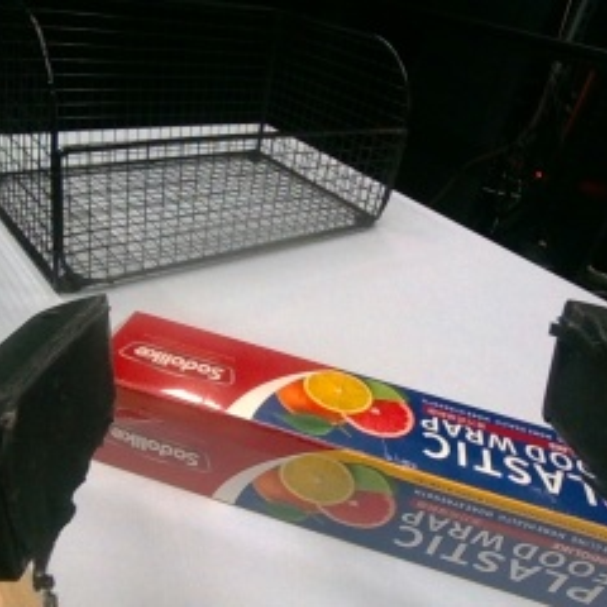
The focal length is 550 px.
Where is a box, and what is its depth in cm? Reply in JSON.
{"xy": [448, 486], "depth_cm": 21.7}
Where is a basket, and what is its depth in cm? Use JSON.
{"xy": [112, 163], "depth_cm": 55.0}
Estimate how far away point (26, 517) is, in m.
0.065
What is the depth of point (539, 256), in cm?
207.1
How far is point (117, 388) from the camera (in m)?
0.232
